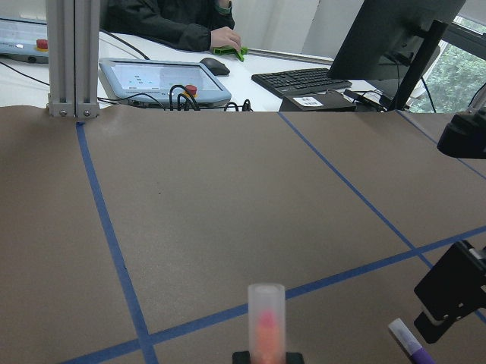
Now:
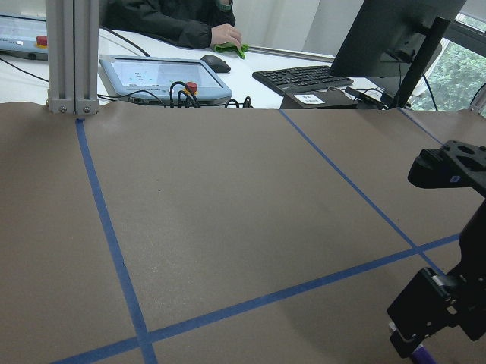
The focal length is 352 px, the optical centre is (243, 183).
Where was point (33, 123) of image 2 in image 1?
[33, 126]
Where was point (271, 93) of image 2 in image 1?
[270, 96]
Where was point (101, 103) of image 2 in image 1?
[101, 106]
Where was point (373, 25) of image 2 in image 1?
[371, 28]
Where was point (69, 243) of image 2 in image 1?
[70, 245]
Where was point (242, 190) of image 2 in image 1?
[242, 193]
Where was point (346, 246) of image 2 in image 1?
[346, 247]
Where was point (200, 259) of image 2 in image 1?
[201, 262]
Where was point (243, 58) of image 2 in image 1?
[242, 60]
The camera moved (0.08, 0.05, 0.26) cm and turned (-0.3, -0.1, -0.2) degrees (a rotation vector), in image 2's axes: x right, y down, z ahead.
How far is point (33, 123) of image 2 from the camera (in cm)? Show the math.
Match in image 1: (33, 126)
Lens distortion: small
Corrected for the turn = (33, 126) rotated by (0.3, 0.1, 0.2) degrees = (34, 123)
Parallax in x = 34 - 33 = 1 px, too small to triangulate
Depth: about 49.3 cm
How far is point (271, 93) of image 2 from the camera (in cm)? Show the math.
Match in image 1: (270, 96)
Lens distortion: small
Corrected for the turn = (270, 96) rotated by (0.3, 0.1, 0.2) degrees = (271, 94)
Parallax in y = 94 - 93 = 1 px, too small to triangulate
Depth: about 108.9 cm
